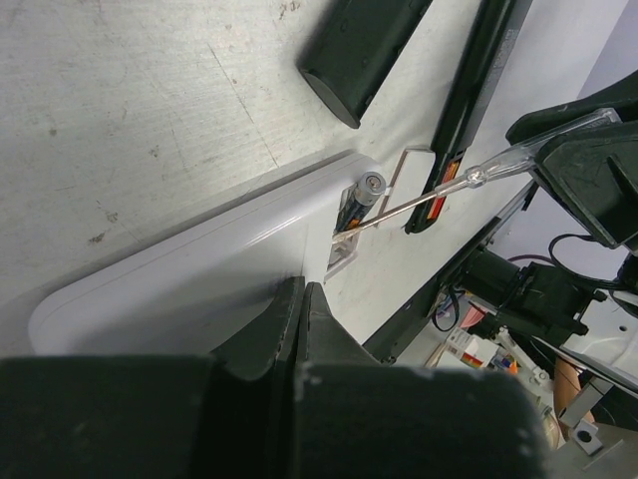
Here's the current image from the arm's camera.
the spot at pixel <390, 238> observed depth - 26 cm
the spot at pixel <572, 180> depth (from camera) - 17 cm
distance from camera to the spot at pixel <249, 201> - 13 cm
